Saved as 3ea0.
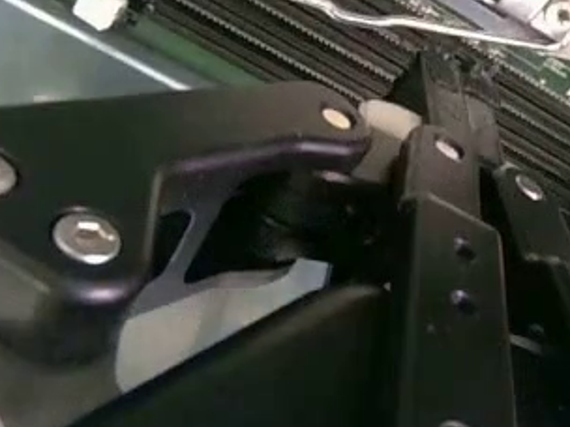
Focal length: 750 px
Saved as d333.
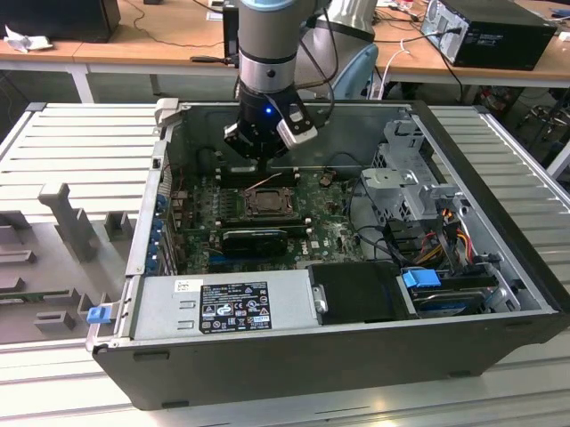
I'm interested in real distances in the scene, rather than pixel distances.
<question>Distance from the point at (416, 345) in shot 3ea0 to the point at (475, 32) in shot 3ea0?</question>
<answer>roughly 124 mm</answer>
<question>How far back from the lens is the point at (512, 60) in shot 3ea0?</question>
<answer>roughly 183 mm</answer>
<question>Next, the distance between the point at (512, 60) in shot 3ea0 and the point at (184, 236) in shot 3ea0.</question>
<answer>roughly 119 mm</answer>
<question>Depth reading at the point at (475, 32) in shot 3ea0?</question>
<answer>roughly 178 mm</answer>
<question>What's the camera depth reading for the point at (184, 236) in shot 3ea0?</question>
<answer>roughly 96 mm</answer>
